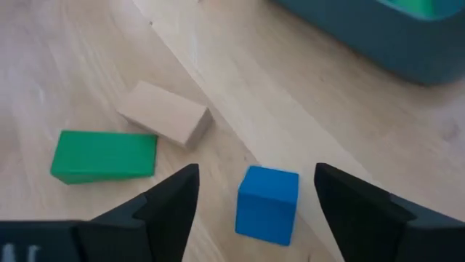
- Were the photo printed and hung upside down on a wall, which of the tan block near (x=167, y=113) or the green block near (x=97, y=156) would be seen nearer the floor?
- The tan block.
- Tallying items from right to left across the image, does the blue block near (x=269, y=188) get tallied before the green block near (x=97, y=156)?
- Yes.
- Scanning the photo bottom row first and moving up, which gets encountered earlier, the blue block near (x=269, y=188) or the tan block near (x=167, y=113)?
- The blue block.
- Which way do you tap the blue block near (x=269, y=188), left or right in this view, to open the gap between it and the green block near (x=97, y=156)?
- Right.
- If I crop the image to keep only what lies right of the gripper, will the tan block near (x=167, y=113) still be in the crop?
- No.
